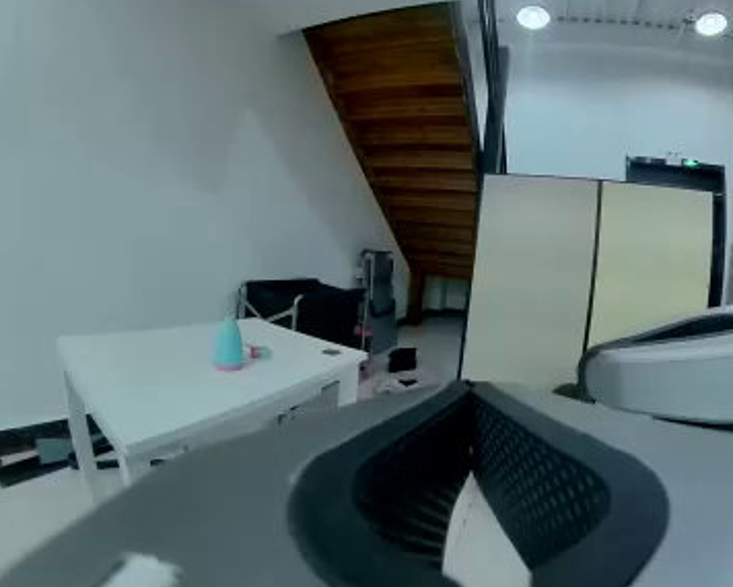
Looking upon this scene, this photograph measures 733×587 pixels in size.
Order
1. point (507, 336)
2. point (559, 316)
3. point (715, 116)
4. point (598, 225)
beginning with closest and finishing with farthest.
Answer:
point (598, 225) < point (559, 316) < point (507, 336) < point (715, 116)

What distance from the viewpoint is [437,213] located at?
124.29 inches

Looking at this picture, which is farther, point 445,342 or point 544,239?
point 445,342

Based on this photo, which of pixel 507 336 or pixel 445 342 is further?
pixel 445 342

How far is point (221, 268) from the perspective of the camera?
1976mm

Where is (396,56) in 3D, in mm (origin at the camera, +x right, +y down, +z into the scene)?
(111, -1656, 1832)

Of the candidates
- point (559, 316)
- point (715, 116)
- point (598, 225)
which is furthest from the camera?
point (715, 116)

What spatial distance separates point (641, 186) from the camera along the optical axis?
1.42m

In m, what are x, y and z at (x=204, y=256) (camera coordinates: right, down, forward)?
(-0.957, -0.188, 1.858)

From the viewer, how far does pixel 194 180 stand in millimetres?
1677

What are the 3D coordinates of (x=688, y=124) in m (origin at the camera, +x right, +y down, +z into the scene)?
(5.093, -2.633, 2.755)

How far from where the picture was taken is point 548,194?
5.860 ft

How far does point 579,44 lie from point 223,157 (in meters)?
5.97

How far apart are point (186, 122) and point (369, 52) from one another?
1.33 meters

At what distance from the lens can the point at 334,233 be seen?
284.4cm

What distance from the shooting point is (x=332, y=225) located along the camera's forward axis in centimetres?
279.3

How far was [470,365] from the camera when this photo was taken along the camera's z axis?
224.3 centimetres

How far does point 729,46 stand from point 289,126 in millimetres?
7327

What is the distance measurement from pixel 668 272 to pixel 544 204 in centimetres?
99.3

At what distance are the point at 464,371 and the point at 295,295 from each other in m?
1.38

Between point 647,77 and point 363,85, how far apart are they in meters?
5.14

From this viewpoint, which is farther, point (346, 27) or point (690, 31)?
point (690, 31)

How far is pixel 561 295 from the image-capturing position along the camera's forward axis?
1.83 meters
